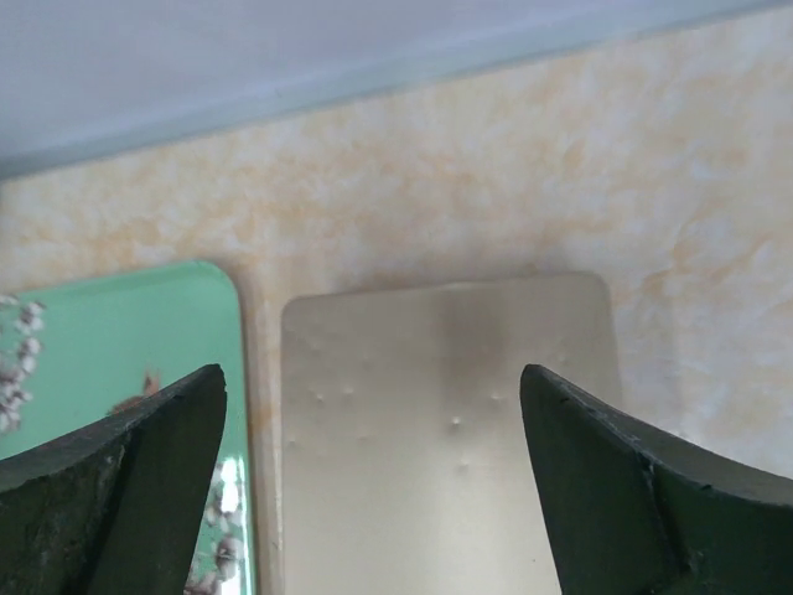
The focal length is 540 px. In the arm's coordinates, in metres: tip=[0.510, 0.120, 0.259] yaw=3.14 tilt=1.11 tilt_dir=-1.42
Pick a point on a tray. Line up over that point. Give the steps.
Tray: at (74, 347)
Where the gripper would land: (464, 398)
Error right in the picture: about -0.353 m
Error up in the picture: about 0.049 m
Picture right, in the arm's axes = (cos(yaw), sin(yaw)) = (cos(3.14), sin(3.14)) = (-1.000, 0.002)
Picture up, in the arm's axes = (-sin(yaw), cos(yaw)) = (-0.002, -1.000)
Move = error right * picture right + error up * picture up = -0.353 * (-1.000, 0.002) + 0.049 * (-0.002, -1.000) = (0.353, -0.050) m
Goal = tip + move = (0.510, 0.120) + (0.353, -0.050) = (0.863, 0.070) m
Length of the move = sqrt(0.353^2 + (-0.050)^2) = 0.357 m
Lined up before moving (within 0.02 m)? 0.357 >= 0.02, so no
